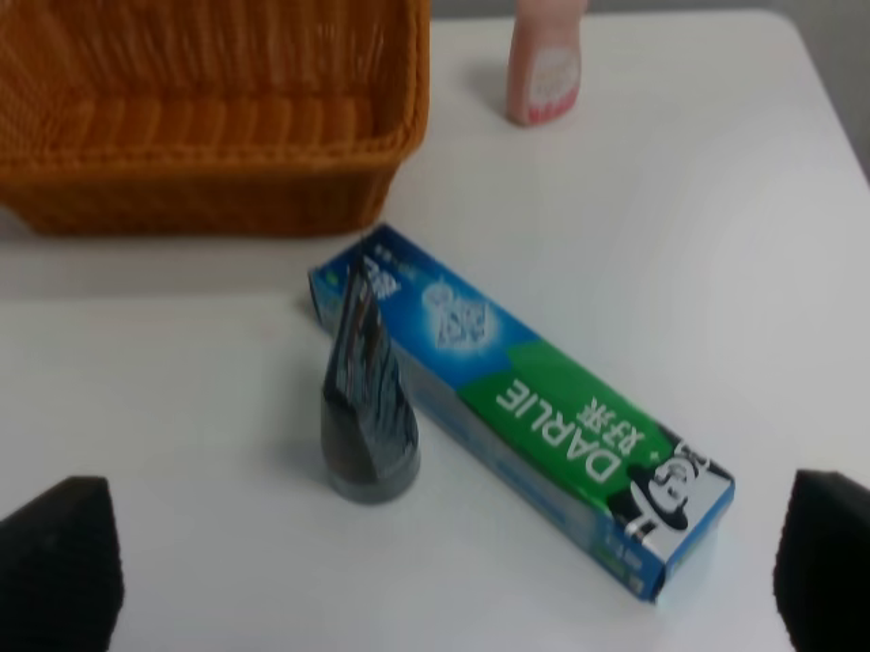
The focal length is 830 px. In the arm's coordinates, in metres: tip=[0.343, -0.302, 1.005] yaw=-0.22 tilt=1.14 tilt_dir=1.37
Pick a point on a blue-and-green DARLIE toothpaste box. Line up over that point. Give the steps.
Blue-and-green DARLIE toothpaste box: pixel (544, 409)
Going straight down, the gripper lands: below the picture
Error right in the picture ≈ 0.050 m
Error up in the picture ≈ 0.177 m
Picture right, in the arm's axes = (cos(yaw), sin(yaw)) = (cos(-0.22), sin(-0.22)) = (0.976, -0.218)
Picture up, in the arm's axes = (-sin(yaw), cos(yaw)) = (0.218, 0.976)
Move = error right × picture right + error up × picture up = 0.050 × (0.976, -0.218) + 0.177 × (0.218, 0.976) = (0.087, 0.162) m
New position = tip + move = (0.343, -0.302) + (0.087, 0.162) = (0.430, -0.140) m
Distance to move = √(0.087² + 0.162²) = 0.184 m
Lined up already (within 0.02 m)? 0.184 ≥ 0.02, so no
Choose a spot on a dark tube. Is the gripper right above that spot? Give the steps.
Dark tube: pixel (369, 400)
Going straight down, the gripper lands: below the picture
Error right in the picture ≈ -0.030 m
Error up in the picture ≈ 0.152 m
Picture right, in the arm's axes = (cos(yaw), sin(yaw)) = (cos(-0.22), sin(-0.22)) = (0.976, -0.218)
Picture up, in the arm's axes = (-sin(yaw), cos(yaw)) = (0.218, 0.976)
Move = error right × picture right + error up × picture up = -0.030 × (0.976, -0.218) + 0.152 × (0.218, 0.976) = (0.004, 0.155) m
New position = tip + move = (0.343, -0.302) + (0.004, 0.155) = (0.347, -0.147) m
Distance to move = √(0.004² + 0.155²) = 0.155 m
Lined up (within 0.02 m)? 0.155 ≥ 0.02, so no
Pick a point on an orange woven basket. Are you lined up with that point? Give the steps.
Orange woven basket: pixel (205, 190)
Going straight down, the gripper lands: below the picture
Error right in the picture ≈ -0.128 m
Error up in the picture ≈ 0.317 m
Picture right, in the arm's axes = (cos(yaw), sin(yaw)) = (cos(-0.22), sin(-0.22)) = (0.976, -0.218)
Picture up, in the arm's axes = (-sin(yaw), cos(yaw)) = (0.218, 0.976)
Move = error right × picture right + error up × picture up = -0.128 × (0.976, -0.218) + 0.317 × (0.218, 0.976) = (-0.056, 0.337) m
New position = tip + move = (0.343, -0.302) + (-0.056, 0.337) = (0.287, 0.035) m
Distance to move = √((-0.056)² + 0.337²) = 0.342 m
Lined up (within 0.02 m)? 0.342 ≥ 0.02, so no
